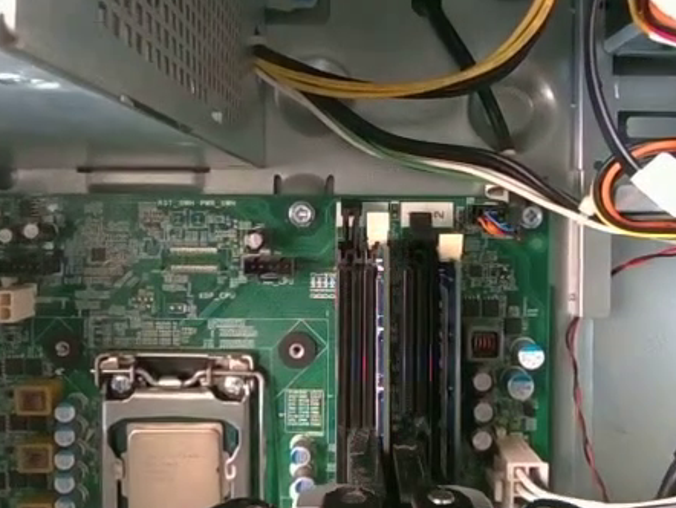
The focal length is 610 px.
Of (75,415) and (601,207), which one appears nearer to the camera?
(601,207)

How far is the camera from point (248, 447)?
0.631 ft

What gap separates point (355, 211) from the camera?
7.21 inches

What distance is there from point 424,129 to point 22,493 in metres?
0.174

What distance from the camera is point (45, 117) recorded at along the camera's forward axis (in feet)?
0.290

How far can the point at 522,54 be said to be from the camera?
0.154 meters

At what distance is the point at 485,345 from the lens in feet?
0.612

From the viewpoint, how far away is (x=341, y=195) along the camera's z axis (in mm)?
192

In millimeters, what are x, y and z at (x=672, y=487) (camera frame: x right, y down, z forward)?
(83, 58, 152)

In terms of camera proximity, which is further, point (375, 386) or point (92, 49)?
point (375, 386)

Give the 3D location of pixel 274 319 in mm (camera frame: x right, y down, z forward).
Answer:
(-20, 20, 194)

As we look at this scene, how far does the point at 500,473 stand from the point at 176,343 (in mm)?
106

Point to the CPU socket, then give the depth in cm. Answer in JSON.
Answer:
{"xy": [175, 447], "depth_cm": 19.2}

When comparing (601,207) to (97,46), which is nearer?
(97,46)

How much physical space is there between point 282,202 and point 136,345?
0.065 meters

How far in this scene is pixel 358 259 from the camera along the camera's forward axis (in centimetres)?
18.0

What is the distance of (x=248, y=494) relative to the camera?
195 mm
